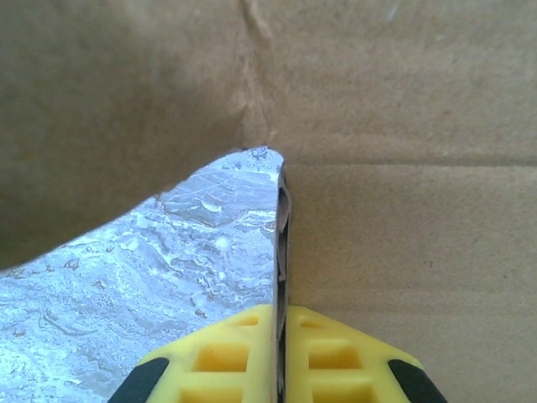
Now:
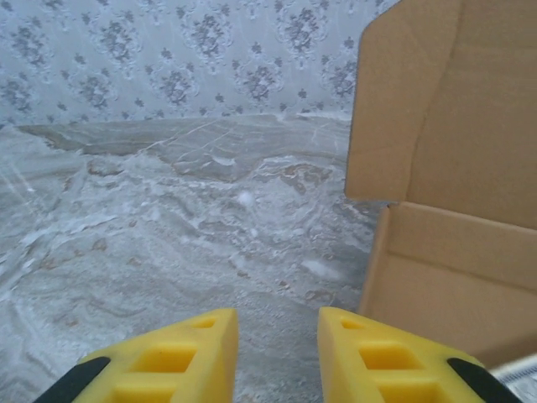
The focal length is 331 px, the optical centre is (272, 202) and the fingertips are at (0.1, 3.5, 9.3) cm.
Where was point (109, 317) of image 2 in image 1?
[57, 334]
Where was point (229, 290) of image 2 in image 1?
[182, 326]
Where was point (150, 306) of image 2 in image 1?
[101, 330]
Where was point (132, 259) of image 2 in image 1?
[99, 281]
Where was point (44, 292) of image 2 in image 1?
[4, 300]
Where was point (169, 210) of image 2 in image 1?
[147, 242]
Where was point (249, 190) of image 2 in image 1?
[228, 236]
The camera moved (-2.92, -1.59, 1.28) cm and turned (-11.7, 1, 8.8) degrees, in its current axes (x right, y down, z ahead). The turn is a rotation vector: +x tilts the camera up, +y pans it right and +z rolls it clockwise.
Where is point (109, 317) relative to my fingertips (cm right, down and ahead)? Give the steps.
Match in image 1: (57, 334)
Lens distortion: small
Corrected for the turn = (57, 334) rotated by (11.7, -1, -8.8) degrees = (80, 291)
Parallax in x = 80 - 109 = -29 px
Pixels from centre = 80 - 272 = -192 px
Depth = (focal length · move right - pixels from centre · move ahead) / parallax = (331 · (-2.92) - (-192) · 1.28) / (-29) = (-966.52 - (-245.76)) / (-29) = -720.76 / (-29) = 24.9 cm
Right of the camera ≈ -12.4 cm
Down from the camera ≈ 8.8 cm
From the fingertips = (right, down, depth) - fingertips = (-12.4, 8.8, 24.9) - (0.1, 3.5, 9.3) = (-12.5, 5.3, 15.6) cm
Between the fingers? no
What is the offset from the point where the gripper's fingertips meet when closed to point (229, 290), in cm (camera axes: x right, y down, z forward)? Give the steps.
Match in image 1: (182, 326)
Lens distortion: small
Corrected for the turn = (182, 326) rotated by (11.7, -1, -8.8) degrees = (195, 266)
Parallax in x = 195 - 229 = -34 px
Pixels from centre = 195 - 272 = -77 px
Depth = (focal length · move right - pixels from centre · move ahead) / parallax = (331 · (-2.92) - (-77) · 1.28) / (-34) = (-966.52 - (-98.56)) / (-34) = -867.96 / (-34) = 25.5 cm
Right of the camera = (x - centre x) · depth / focal length = (229 - 272) · 25.5 / 331 = -3.3 cm
Down from the camera = (y - centre y) · depth / focal length = (290 - 202) · 25.5 / 331 = 6.8 cm
From the fingertips = (right, down, depth) - fingertips = (-3.3, 6.8, 25.5) - (0.1, 3.5, 9.3) = (-3.4, 3.3, 16.2) cm
Between the fingers? no
